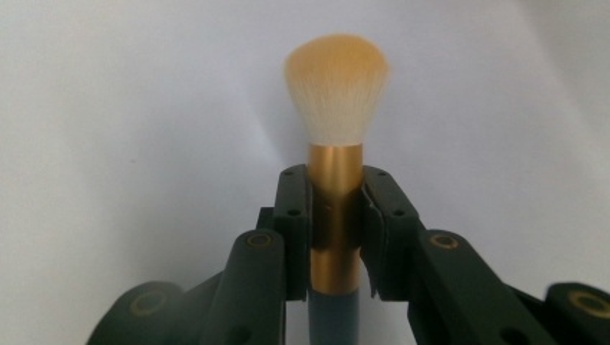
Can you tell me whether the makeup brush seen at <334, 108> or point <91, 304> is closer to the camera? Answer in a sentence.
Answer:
In the depth comparison of the makeup brush seen at <334, 108> and point <91, 304>, the closer one is the makeup brush seen at <334, 108>.
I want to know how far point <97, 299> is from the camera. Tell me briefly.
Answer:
The camera sees point <97, 299> at a depth of 13.0 cm.
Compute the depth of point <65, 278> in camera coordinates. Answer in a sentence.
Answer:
Seen from the camera, point <65, 278> lies at a depth of 12.9 cm.
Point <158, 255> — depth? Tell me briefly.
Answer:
The range from the camera to point <158, 255> is 13.0 cm.
